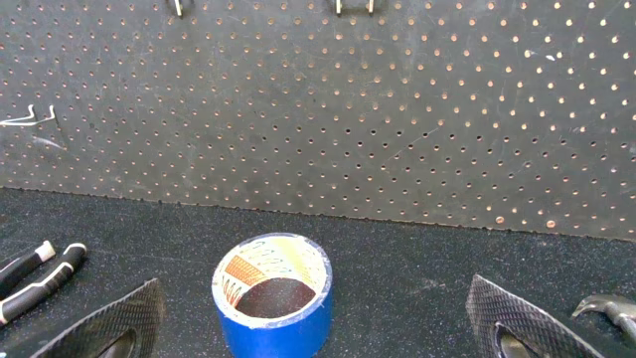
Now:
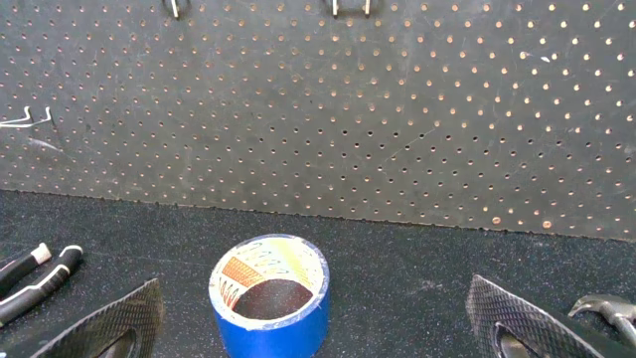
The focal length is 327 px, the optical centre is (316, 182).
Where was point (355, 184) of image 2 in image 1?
[358, 183]
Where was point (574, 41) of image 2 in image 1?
[580, 39]
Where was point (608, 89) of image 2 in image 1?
[614, 87]
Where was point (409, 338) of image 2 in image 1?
[412, 337]
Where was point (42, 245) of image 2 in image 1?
[46, 242]
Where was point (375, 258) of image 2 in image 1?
[377, 257]
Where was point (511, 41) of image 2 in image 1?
[515, 39]
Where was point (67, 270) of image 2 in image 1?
[70, 268]
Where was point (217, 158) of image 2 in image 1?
[220, 157]
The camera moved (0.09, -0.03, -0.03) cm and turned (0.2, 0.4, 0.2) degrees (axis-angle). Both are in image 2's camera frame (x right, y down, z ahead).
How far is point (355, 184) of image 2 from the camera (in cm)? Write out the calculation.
Same point in image 1: (358, 183)
Lens distortion: small
Without the rotation = (358, 183) rotated by (-0.2, -0.4, -0.2) degrees = (356, 184)
Parallax in x = 356 - 355 = 1 px, too small to triangulate
Estimated depth ~ 35.7 cm
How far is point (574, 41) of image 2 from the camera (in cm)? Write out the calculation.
Same point in image 1: (580, 39)
Lens distortion: small
Without the rotation = (580, 39) rotated by (-0.2, -0.4, -0.2) degrees = (575, 40)
Parallax in x = 575 - 574 = 1 px, too small to triangulate
Estimated depth ~ 26.8 cm
